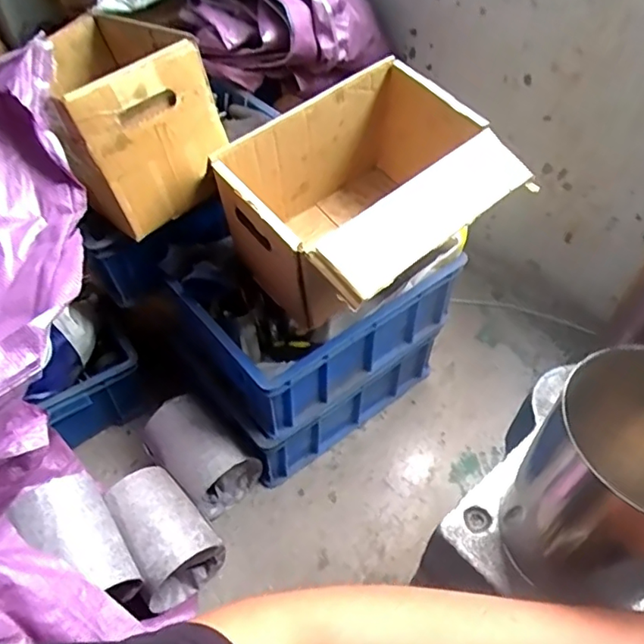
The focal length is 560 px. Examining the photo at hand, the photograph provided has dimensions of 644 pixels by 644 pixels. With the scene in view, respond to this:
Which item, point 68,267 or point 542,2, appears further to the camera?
point 542,2

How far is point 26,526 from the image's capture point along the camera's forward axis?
2.324ft

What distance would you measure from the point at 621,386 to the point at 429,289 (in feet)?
1.716

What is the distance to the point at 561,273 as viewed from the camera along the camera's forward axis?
1.211 m

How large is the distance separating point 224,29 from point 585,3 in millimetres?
614

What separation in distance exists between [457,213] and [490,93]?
59.9 cm

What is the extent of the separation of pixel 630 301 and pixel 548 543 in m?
0.194

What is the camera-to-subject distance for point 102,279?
34.00 inches

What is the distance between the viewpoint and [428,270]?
871 millimetres

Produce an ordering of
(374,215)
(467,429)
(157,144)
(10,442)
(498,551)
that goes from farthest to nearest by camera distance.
(467,429)
(157,144)
(374,215)
(10,442)
(498,551)

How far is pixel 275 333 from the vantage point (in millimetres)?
950

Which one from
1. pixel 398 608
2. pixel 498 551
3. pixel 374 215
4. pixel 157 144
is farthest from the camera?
pixel 157 144

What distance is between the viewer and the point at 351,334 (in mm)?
795

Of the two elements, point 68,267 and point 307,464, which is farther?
point 307,464

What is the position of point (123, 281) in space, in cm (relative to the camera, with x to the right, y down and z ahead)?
(-30.7, -6.3, 86.5)

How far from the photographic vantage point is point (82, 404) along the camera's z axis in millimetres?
919

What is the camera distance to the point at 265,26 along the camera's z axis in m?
0.956

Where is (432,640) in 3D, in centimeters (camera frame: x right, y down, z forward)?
(5.2, 14.9, 26.1)

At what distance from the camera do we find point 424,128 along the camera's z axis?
901mm

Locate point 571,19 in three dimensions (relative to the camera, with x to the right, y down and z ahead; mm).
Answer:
(419, -508, 936)

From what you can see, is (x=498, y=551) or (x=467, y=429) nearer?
(x=498, y=551)

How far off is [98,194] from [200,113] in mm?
171

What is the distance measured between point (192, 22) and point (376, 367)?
707 millimetres
